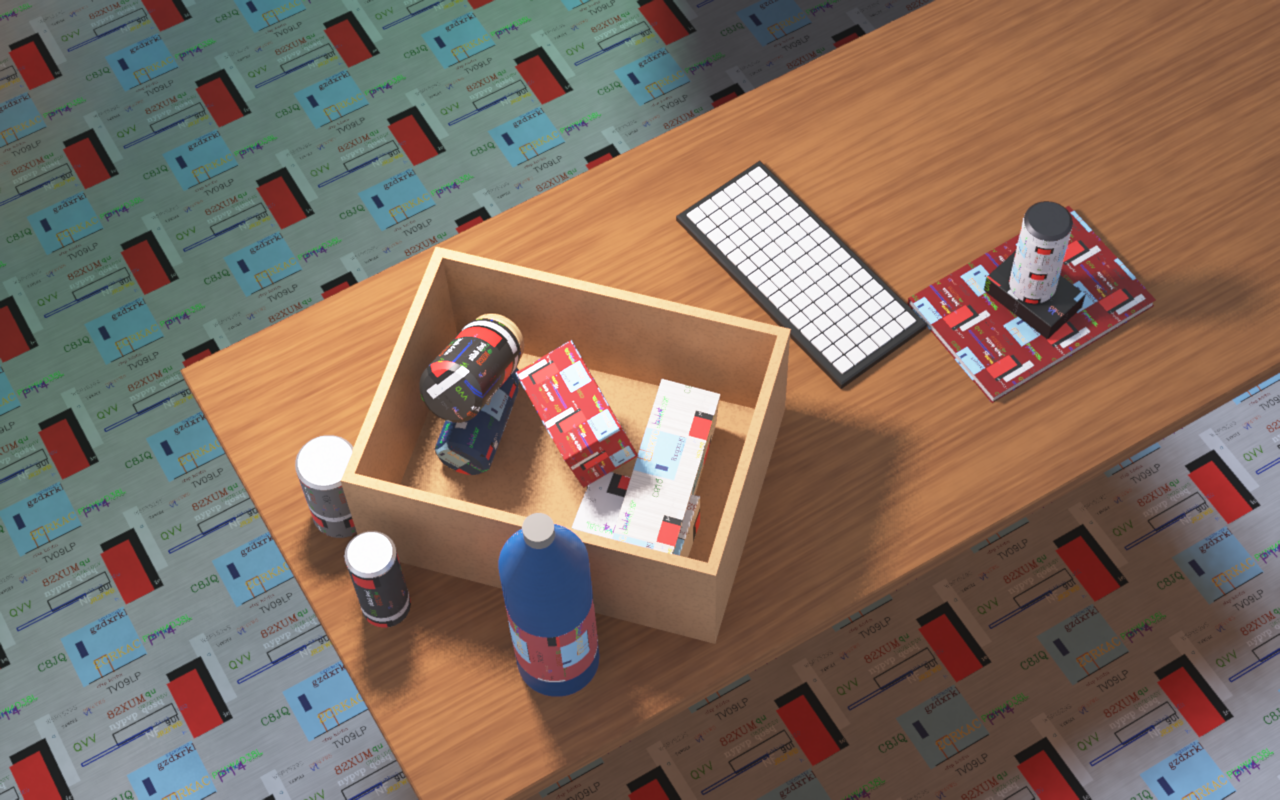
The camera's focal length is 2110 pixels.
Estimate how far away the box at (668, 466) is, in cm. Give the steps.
Actual span ≈ 7.0 cm
Edges: (637, 457), (699, 476)
Span in pixels = √((699 - 637)² + (476 - 457)²) = 65 px
Distance from the camera = focal length · actual span / span in pixels = 2110 · 7.0 / 65 = 227.2 cm
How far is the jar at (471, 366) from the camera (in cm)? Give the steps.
Actual span ≈ 6.9 cm
Edges: (448, 345), (496, 389)
Span in pixels = √((496 - 448)² + (389 - 345)²) = 65 px
Distance from the camera = focal length · actual span / span in pixels = 2110 · 6.9 / 65 = 224.0 cm
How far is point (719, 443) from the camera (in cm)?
236.5
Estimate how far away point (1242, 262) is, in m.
2.47
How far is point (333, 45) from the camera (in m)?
3.61
